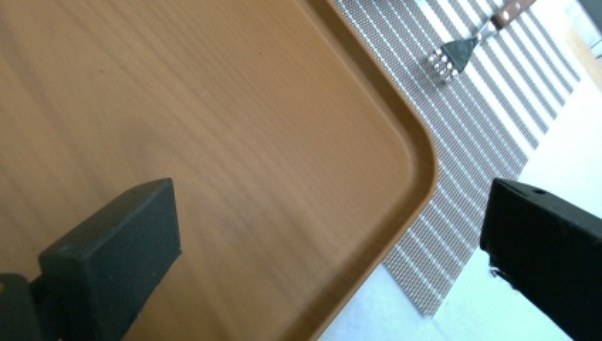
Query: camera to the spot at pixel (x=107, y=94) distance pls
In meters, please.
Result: 0.123 meters
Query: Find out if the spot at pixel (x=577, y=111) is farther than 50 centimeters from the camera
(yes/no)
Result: no
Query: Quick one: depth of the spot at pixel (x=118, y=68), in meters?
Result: 0.127 meters
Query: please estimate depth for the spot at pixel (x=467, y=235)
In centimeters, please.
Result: 18.7 centimeters
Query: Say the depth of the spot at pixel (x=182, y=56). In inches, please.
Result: 5.5 inches
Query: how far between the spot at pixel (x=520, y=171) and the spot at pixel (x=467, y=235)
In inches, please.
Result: 3.1 inches
